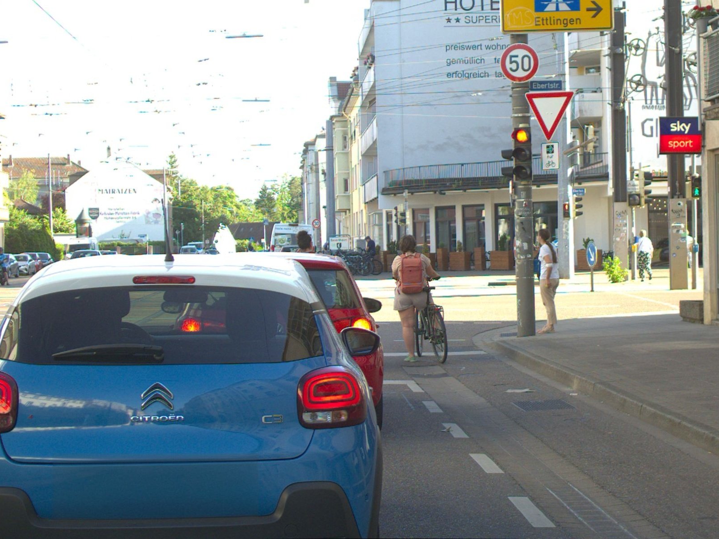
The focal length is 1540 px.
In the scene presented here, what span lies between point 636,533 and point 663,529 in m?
0.20

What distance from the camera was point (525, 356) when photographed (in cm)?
2036

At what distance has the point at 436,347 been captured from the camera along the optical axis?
21.3 m

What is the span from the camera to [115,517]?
5566 millimetres

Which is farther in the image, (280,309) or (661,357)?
(661,357)

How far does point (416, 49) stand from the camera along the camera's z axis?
73.8 metres

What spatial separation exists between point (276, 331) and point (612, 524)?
11.8ft

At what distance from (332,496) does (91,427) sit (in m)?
0.91

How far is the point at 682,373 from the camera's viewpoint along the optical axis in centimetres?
1575

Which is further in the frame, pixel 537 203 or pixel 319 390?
pixel 537 203

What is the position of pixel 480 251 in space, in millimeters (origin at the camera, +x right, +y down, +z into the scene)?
(5278, -769, 67365)

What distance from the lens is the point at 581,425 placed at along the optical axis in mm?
12871

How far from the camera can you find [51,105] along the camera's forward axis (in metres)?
41.1

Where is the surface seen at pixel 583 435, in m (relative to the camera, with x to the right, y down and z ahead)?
(1.78, 1.32, 12.25)

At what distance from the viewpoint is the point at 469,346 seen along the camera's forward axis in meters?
22.8

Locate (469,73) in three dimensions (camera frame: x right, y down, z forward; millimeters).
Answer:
(5279, -9353, 73887)

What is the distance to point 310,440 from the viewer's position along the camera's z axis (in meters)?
5.67

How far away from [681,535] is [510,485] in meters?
1.89

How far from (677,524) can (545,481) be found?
6.16 ft

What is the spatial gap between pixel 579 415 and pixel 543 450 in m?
2.06

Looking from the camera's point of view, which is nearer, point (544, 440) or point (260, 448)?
point (260, 448)

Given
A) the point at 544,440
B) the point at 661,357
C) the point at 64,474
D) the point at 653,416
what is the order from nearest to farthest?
the point at 64,474, the point at 544,440, the point at 653,416, the point at 661,357

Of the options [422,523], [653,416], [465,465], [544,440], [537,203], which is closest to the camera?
[422,523]
